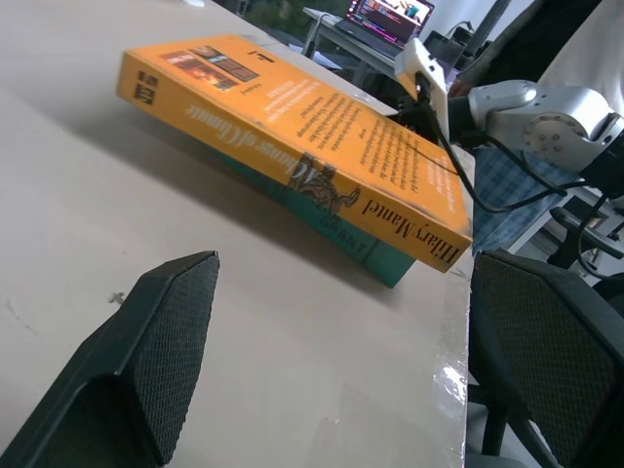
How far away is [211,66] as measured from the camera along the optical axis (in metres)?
0.28

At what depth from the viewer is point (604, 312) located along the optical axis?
0.07 meters

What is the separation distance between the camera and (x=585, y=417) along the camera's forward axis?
6.2 centimetres

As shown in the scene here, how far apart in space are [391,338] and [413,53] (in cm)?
26.6

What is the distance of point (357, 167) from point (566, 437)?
0.20 meters

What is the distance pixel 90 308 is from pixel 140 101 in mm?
143

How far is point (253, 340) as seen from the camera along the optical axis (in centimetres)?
18.8

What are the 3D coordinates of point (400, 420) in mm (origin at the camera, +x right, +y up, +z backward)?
(44, -93, -192)

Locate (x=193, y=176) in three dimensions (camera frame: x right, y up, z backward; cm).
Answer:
(-8.2, 4.1, -26.5)

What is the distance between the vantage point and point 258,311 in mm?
203

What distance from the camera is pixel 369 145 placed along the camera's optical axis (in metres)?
0.29

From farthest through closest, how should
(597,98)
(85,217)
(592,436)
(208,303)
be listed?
(597,98) > (85,217) > (208,303) > (592,436)

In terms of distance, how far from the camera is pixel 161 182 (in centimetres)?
24.6

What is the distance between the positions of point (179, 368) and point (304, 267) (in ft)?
0.56

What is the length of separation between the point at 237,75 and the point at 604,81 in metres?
0.95

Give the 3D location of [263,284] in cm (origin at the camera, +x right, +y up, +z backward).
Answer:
(-2.8, -2.8, -22.1)

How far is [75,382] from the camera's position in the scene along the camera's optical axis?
0.06 m

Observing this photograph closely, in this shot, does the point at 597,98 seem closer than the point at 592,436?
No

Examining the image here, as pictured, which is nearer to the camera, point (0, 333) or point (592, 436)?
point (592, 436)

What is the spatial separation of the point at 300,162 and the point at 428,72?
19.4cm

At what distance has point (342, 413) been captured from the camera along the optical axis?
0.593ft

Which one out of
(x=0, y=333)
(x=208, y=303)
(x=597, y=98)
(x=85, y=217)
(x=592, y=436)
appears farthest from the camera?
(x=597, y=98)

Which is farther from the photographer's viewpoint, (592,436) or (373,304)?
(373,304)
